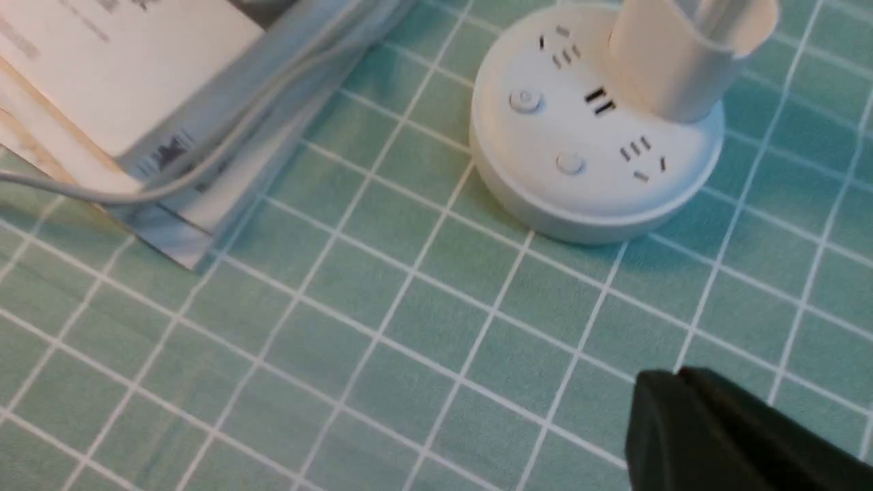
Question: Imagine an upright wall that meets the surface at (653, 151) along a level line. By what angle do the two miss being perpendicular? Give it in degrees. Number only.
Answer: 2

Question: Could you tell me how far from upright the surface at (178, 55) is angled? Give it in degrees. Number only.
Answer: 88

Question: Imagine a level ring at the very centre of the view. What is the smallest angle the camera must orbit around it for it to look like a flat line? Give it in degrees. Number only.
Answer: 72

